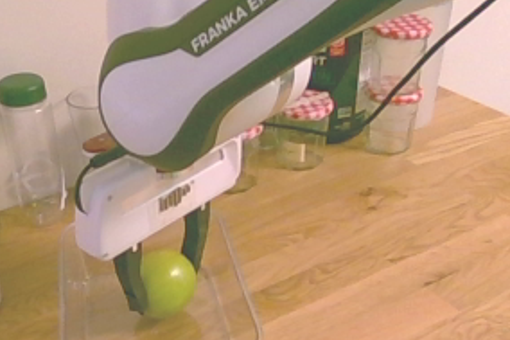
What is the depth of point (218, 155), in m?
0.70
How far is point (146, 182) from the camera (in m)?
0.63
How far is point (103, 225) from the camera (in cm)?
61.4
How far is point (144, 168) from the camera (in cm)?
62.8
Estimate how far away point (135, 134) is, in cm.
47.7
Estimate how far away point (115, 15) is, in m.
0.56
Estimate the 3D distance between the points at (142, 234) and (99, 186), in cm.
7.7
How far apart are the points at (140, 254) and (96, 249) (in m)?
0.07
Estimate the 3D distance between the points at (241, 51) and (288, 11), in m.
0.04
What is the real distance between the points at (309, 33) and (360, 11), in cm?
2.9
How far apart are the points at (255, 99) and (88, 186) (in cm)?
17.4
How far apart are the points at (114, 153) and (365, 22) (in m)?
0.28
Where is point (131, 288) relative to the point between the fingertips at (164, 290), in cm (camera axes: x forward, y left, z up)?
-4.6, 3.1, 0.4
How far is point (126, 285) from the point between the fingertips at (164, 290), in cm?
5.6
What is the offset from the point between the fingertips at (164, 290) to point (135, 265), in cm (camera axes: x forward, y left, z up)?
-7.3, 2.5, 2.7
